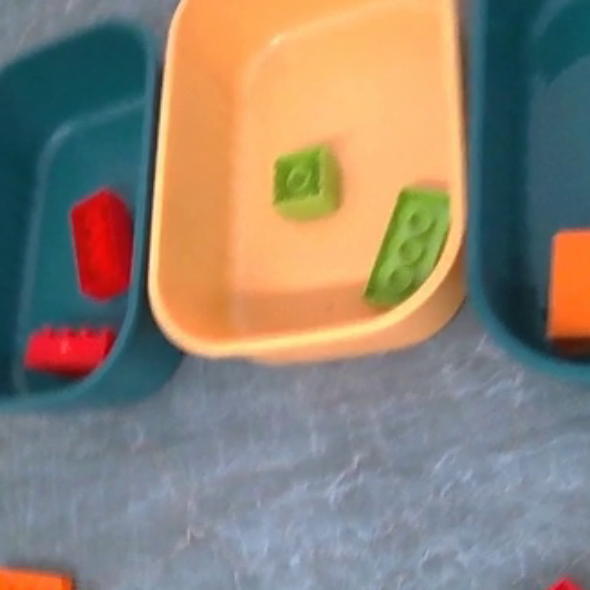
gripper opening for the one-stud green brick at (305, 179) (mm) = 37
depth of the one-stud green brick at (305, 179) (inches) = 15.4
